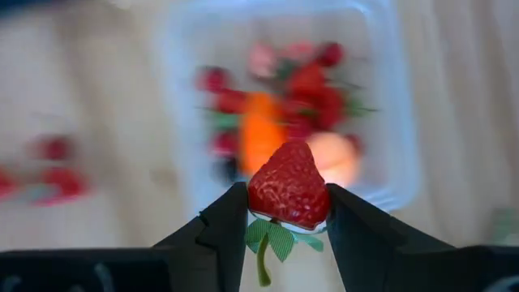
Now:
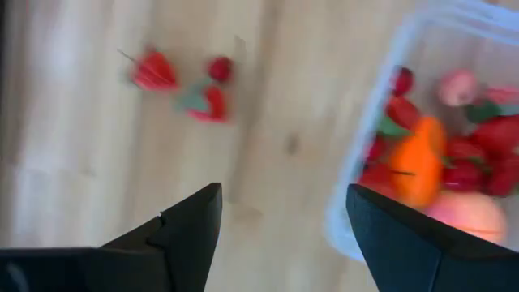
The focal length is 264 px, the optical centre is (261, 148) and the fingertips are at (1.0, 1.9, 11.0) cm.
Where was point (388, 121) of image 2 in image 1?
[223, 115]
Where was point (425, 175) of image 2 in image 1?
[273, 141]
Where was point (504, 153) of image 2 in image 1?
[321, 93]
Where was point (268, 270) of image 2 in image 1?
out of view
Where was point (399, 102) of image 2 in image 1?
[222, 96]
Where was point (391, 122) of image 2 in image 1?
[226, 115]
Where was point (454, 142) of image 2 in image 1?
[281, 103]
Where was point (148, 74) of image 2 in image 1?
out of view
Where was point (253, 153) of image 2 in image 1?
[131, 205]
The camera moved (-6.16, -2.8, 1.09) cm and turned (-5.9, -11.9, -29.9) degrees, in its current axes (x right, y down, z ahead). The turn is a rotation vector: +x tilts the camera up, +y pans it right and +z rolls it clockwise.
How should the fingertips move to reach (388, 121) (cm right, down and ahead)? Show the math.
In image 1: (223, 115)
Lens distortion: small
Corrected for the turn = (223, 115) rotated by (5.9, 11.9, 29.9) degrees = (304, 87)
Shift in x = 304 - 388 = -84 px
Pixels from centre = 304 - 261 = 43 px
Depth = (focal length * move right - pixels from centre * move ahead) / shift = (264 * (-6.16) - 43 * 1.09) / (-84) = (-1626.24 - 46.87) / (-84) = -1673.11 / (-84) = 19.9 cm
Right of the camera = (x - centre x) * depth / focal length = (388 - 261) * 19.9 / 264 = 9.6 cm
Down from the camera = (y - centre y) * depth / focal length = (121 - 148) * 19.9 / 264 = -2.0 cm
Offset = (right, down, depth) - fingertips = (9.6, -2.0, 19.9) - (1.0, 1.9, 11.0) = (8.6, -3.9, 8.9) cm
Between the fingers? no
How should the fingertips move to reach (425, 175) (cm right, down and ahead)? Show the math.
In image 1: (273, 141)
Lens distortion: small
Corrected for the turn = (273, 141) rotated by (5.9, 11.9, 29.9) degrees = (336, 136)
Shift in x = 336 - 425 = -89 px
Pixels from centre = 336 - 261 = 75 px
Depth = (focal length * move right - pixels from centre * move ahead) / shift = (264 * (-6.16) - 75 * 1.09) / (-89) = (-1626.24 - 81.75) / (-89) = -1707.99 / (-89) = 19.2 cm
Right of the camera: about 12.1 cm
Down from the camera: about 2.0 cm
Offset = (right, down, depth) - fingertips = (12.1, 2.0, 19.2) - (1.0, 1.9, 11.0) = (11.1, 0.1, 8.2) cm
Between the fingers? no
